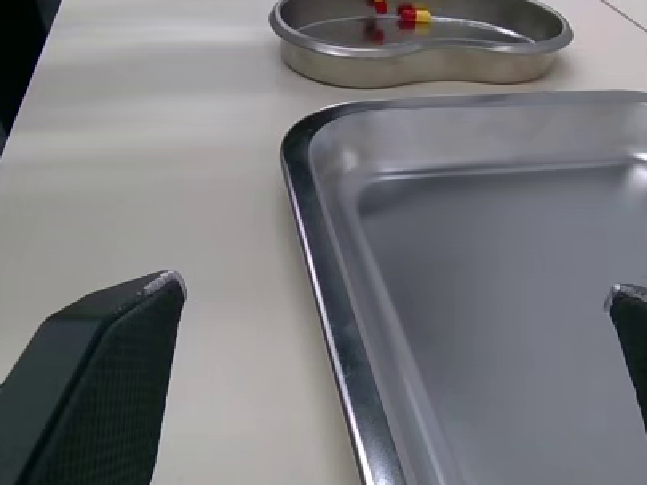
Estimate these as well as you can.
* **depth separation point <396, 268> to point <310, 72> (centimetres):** 11.4
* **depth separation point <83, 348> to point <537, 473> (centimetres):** 9.2
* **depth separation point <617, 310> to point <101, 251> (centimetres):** 13.2
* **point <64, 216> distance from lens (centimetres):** 24.5
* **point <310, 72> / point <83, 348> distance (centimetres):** 28.6
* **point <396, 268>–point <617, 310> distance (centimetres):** 12.8
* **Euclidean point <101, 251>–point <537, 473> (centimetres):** 16.3
